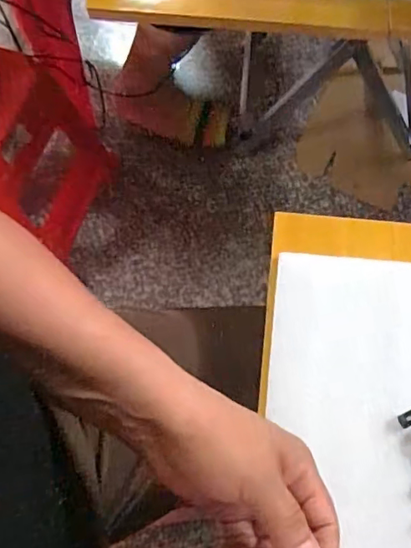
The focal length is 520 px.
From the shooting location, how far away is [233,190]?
1.046 meters

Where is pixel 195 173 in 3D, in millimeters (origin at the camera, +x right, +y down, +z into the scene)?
(-10, -198, 1055)

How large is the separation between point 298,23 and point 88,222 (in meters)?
0.605

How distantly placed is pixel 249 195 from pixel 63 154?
357 mm

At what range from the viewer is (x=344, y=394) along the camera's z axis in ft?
1.196

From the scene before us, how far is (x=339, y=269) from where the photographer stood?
392mm

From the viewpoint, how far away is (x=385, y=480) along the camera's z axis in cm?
34.1

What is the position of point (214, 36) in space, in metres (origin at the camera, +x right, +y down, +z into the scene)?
(0.029, -0.493, 1.100)

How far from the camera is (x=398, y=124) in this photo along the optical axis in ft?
3.403

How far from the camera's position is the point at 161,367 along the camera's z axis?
31.2 cm

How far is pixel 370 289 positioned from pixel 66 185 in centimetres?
77.5

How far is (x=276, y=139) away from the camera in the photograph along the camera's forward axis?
1045 millimetres

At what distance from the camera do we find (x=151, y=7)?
1.749ft

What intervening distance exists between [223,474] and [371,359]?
0.488 ft

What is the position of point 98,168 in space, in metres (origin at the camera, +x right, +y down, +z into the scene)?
(-0.193, -0.202, 1.057)

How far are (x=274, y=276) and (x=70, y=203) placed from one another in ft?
2.307

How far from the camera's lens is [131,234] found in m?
1.001
